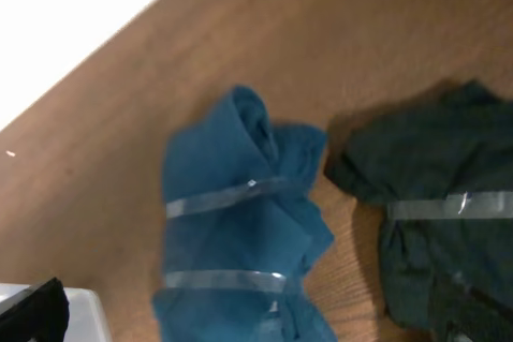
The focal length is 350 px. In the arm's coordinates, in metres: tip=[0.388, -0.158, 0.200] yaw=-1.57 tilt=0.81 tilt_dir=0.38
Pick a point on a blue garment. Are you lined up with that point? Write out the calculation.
Blue garment: at (267, 235)
Going straight down, the gripper lands at: (327, 287)
Offset right in the image ≈ -0.031 m
Offset up in the image ≈ 0.035 m
Image right, in the arm's axes = (cos(yaw), sin(yaw)) = (cos(-1.57), sin(-1.57)) = (0.001, -1.000)
Image up, in the arm's axes = (-sin(yaw), cos(yaw)) = (1.000, 0.001)
Move = offset right · image right + offset up · image up = -0.031 · (0.001, -1.000) + 0.035 · (1.000, 0.001) = (0.035, 0.031) m
Goal = tip + move = (0.388, -0.158) + (0.035, 0.031) = (0.423, -0.127) m
Distance to move = √(0.035² + 0.031²) = 0.047 m
Lined up (within 0.02 m)? 0.047 ≥ 0.02, so no
